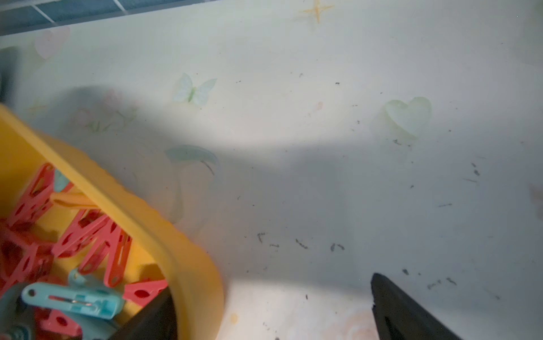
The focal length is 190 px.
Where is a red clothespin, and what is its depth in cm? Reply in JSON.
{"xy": [114, 241], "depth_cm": 14.9}
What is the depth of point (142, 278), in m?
0.148
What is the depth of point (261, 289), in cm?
13.8
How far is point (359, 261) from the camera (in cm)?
13.4
